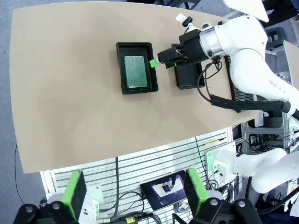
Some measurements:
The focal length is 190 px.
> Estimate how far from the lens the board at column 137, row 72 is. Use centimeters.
68.5
